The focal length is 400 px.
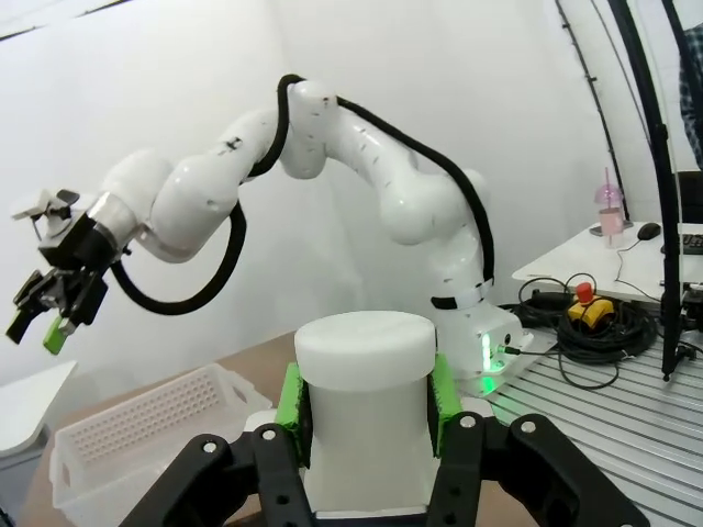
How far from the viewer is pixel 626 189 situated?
1.859 m

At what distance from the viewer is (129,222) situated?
43.7cm

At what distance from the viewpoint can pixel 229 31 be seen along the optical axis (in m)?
1.219

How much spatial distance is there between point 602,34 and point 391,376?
242.7 cm

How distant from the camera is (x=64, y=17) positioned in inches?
37.22

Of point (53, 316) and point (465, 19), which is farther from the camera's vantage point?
point (465, 19)

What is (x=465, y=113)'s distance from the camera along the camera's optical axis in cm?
160.2

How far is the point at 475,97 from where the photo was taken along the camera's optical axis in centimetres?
161.3

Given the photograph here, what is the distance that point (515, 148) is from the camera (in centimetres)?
173.2

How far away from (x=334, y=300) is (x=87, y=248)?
44.92 inches

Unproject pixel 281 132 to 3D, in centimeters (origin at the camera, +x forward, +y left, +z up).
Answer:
(64.0, 11.8, 23.1)

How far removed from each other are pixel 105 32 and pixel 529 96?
6.241ft

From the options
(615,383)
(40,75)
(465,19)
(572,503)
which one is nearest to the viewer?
(572,503)

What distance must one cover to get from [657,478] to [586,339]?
1.215 ft

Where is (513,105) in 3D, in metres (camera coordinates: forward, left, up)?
(1.701, -0.781, 0.787)

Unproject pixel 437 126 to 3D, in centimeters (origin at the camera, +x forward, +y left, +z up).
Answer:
(155.9, -35.9, 59.2)

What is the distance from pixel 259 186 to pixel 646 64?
117.6 centimetres

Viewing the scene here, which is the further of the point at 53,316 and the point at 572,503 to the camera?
the point at 53,316

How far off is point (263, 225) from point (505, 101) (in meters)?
1.270

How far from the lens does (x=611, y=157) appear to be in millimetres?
1888

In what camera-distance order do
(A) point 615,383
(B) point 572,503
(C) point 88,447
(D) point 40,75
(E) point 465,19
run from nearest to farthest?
(B) point 572,503, (C) point 88,447, (A) point 615,383, (D) point 40,75, (E) point 465,19

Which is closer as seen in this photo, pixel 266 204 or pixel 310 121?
pixel 310 121

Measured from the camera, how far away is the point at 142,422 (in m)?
0.485
